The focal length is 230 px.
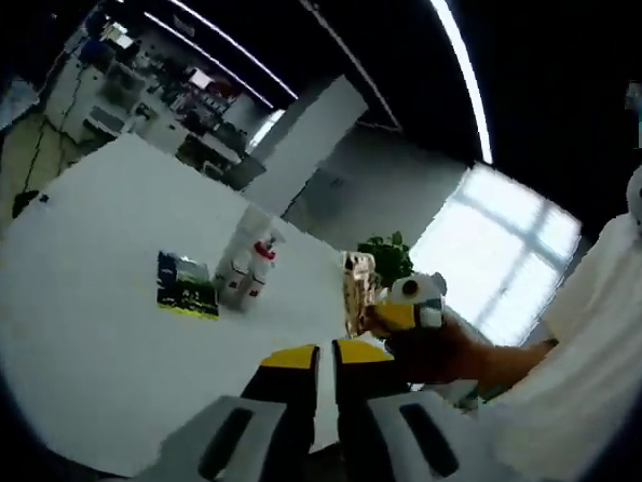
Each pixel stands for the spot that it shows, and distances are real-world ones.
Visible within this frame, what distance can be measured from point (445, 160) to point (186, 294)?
327.3 cm

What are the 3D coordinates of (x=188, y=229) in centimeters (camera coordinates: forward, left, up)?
(53.0, 35.1, 2.8)

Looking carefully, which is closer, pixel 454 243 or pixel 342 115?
pixel 454 243

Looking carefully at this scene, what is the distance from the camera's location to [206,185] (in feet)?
3.064

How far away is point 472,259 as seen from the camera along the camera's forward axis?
212.4 cm

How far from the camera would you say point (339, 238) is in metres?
3.307

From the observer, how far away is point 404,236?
2.720 meters

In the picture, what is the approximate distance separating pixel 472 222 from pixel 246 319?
2674 mm

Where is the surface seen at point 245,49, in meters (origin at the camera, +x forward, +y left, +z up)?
(3.174, 1.559, 3.833)

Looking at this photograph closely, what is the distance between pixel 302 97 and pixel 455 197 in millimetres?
2490

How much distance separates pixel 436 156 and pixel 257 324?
3249 millimetres

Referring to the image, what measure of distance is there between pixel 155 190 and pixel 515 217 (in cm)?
302.5

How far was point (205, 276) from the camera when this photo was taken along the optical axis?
42.5 centimetres

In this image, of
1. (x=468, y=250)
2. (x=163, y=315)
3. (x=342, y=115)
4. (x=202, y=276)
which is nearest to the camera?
(x=163, y=315)

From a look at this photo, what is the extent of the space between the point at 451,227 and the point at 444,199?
1.273ft

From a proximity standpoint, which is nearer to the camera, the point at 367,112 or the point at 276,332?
the point at 276,332

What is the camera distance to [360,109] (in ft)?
9.564

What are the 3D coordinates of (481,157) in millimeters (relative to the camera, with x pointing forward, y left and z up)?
(2244, -2063, 1066)

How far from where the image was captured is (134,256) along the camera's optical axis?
0.309 metres

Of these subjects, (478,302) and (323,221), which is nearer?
(478,302)

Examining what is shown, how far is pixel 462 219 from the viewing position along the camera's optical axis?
7.655ft

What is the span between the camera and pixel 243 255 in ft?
1.305

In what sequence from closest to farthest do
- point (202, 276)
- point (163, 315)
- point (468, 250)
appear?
point (163, 315) < point (202, 276) < point (468, 250)
